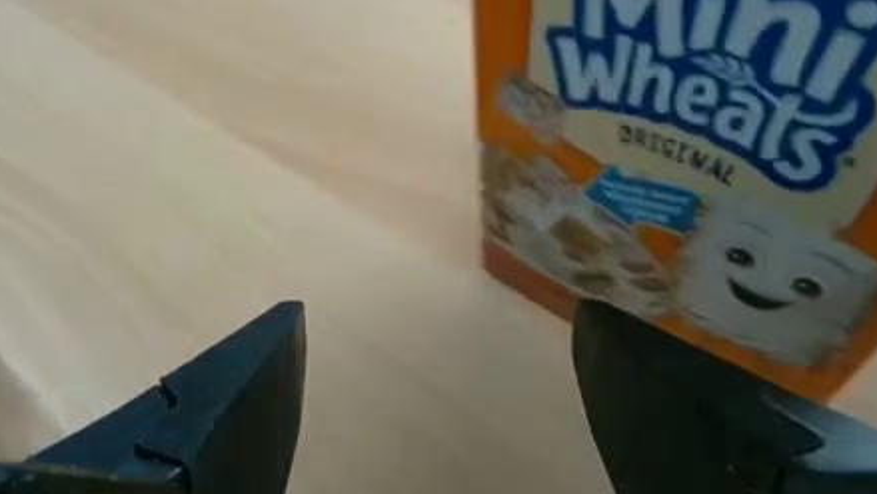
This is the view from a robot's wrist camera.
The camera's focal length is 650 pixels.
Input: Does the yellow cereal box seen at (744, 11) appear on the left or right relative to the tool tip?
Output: right
